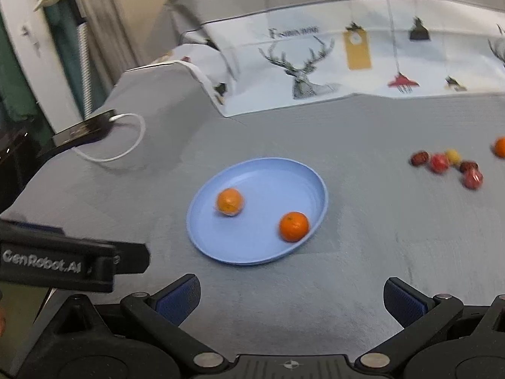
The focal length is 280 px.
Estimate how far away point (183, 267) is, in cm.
35.3
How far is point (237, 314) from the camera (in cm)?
31.2
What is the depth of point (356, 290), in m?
0.306
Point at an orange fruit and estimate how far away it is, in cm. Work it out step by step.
Pixel: (294, 226)
Edge pixels: (278, 227), (308, 227)
Size in the image = 308 - 278 = 30 px
Real size ~ 3.8 cm
Distance = focal length * real size / size in the image = 280 * 3.8 / 30 = 35.5 cm
